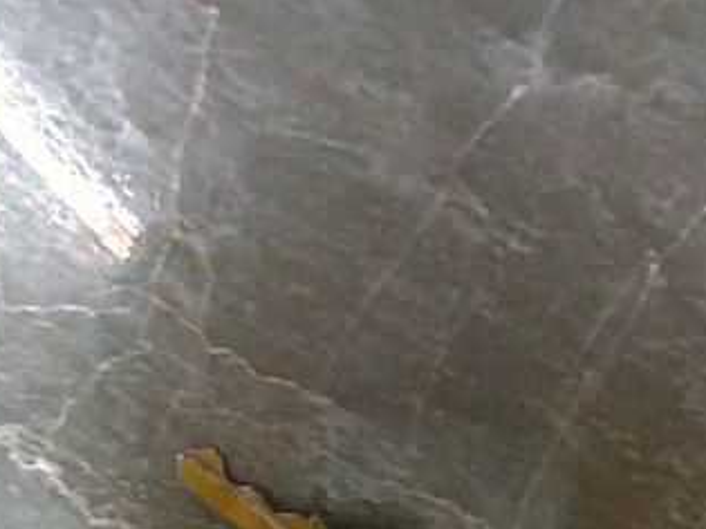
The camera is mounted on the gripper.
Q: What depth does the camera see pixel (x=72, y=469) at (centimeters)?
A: approximately 9.1 cm
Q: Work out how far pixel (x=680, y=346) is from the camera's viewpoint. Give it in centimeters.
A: approximately 8.2 cm
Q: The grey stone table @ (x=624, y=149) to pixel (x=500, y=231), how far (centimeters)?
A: approximately 1.3 cm
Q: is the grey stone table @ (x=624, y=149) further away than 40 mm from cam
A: yes
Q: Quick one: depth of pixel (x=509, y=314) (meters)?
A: approximately 0.082 m
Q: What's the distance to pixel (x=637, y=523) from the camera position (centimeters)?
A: approximately 8.9 cm
